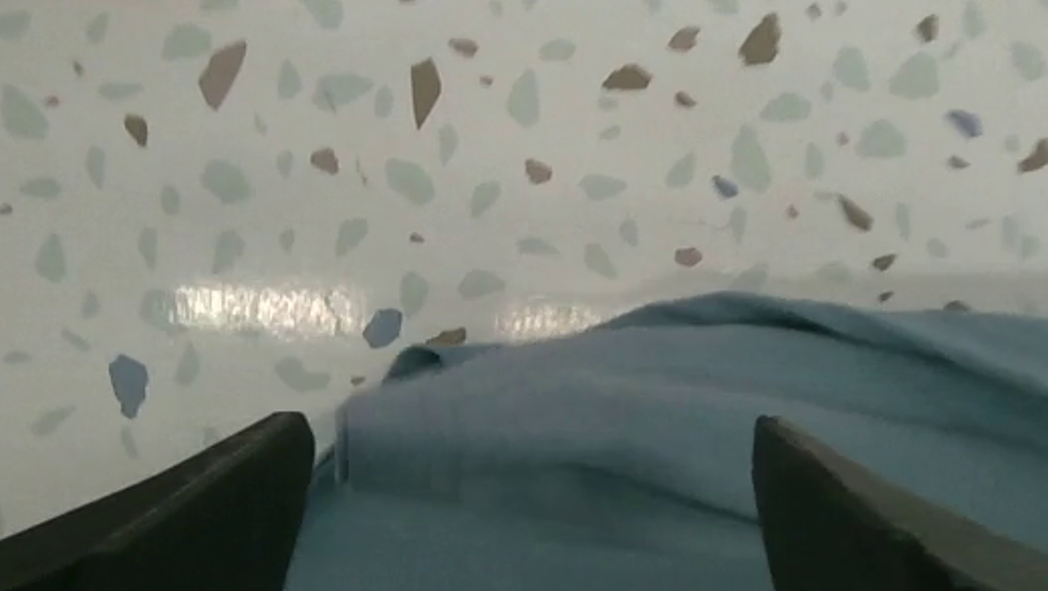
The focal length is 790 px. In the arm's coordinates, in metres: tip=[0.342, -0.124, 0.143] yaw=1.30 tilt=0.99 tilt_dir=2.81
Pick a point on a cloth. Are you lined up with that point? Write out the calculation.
Cloth: at (722, 400)
Where the gripper would land, going straight down: (511, 427)
Error right in the picture ≈ 0.071 m
Error up in the picture ≈ 0.008 m
Picture right, in the arm's axes = (cos(yaw), sin(yaw)) = (cos(1.30), sin(1.30)) = (0.267, 0.964)
Picture up, in the arm's axes = (-sin(yaw), cos(yaw)) = (-0.964, 0.267)
Move = error right × picture right + error up × picture up = 0.071 × (0.267, 0.964) + 0.008 × (-0.964, 0.267) = (0.011, 0.071) m
New position = tip + move = (0.342, -0.124) + (0.011, 0.071) = (0.353, -0.053) m
Length of the move = √(0.011² + 0.071²) = 0.072 m
Lined up (within 0.02 m)? 0.072 ≥ 0.02, so no
